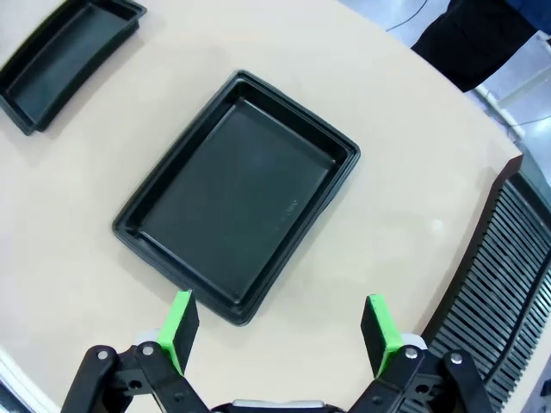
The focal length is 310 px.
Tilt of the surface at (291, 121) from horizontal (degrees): 77
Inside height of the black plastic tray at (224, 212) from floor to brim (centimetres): 2.8
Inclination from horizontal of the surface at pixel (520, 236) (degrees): 1
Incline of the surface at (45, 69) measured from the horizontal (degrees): 0
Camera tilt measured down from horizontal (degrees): 78
